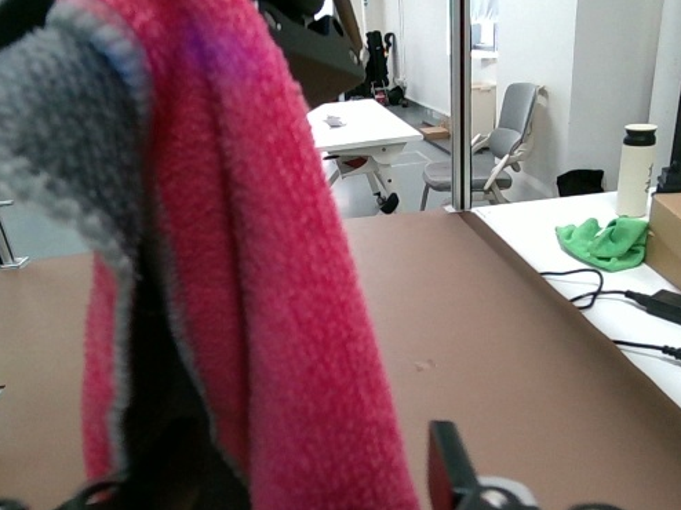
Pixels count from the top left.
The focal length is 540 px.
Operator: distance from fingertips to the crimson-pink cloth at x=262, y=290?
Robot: My estimate: 7.6cm.
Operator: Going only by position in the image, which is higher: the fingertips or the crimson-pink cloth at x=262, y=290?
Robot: The crimson-pink cloth at x=262, y=290 is higher in the image.
